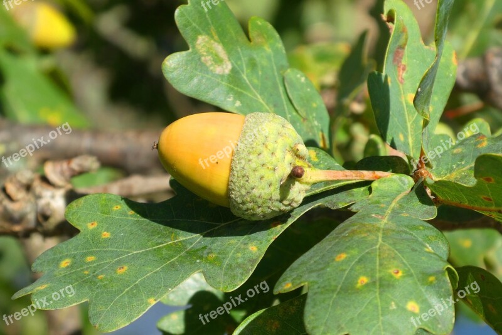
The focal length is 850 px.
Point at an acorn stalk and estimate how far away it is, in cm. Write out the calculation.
Position in the image: (334, 175)
Opposite edges: (291, 174), (390, 174)
Span in pixels = 390 - 291 = 99 px
Real span ~ 1.9 cm
Distance from the camera = focal length * real span / span in pixels = 850 * 1.9 / 99 = 16.3 cm
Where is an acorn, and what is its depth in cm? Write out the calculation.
Position in the image: (245, 163)
Opposite edges: (158, 144), (388, 174)
Span in pixels = sqrt((388 - 158)**2 + (174 - 144)**2) = 232 px
Real span ~ 4.4 cm
Distance from the camera = focal length * real span / span in pixels = 850 * 4.4 / 232 = 16.1 cm
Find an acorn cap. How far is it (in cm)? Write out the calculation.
Position in the image: (266, 169)
Opposite edges: (260, 219), (273, 115)
Span in pixels = sqrt((273 - 260)**2 + (219 - 115)**2) = 105 px
Real span ~ 2.0 cm
Distance from the camera = focal length * real span / span in pixels = 850 * 2.0 / 105 = 16.2 cm
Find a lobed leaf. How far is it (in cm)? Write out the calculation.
Position in the image: (159, 249)
Opposite edges: (14, 297), (365, 196)
Span in pixels = sqrt((365 - 14)**2 + (297 - 196)**2) = 365 px
Real span ~ 7.2 cm
Distance from the camera = focal length * real span / span in pixels = 850 * 7.2 / 365 = 16.8 cm
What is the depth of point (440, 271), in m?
0.148
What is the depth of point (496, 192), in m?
0.156
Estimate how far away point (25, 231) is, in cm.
23.3
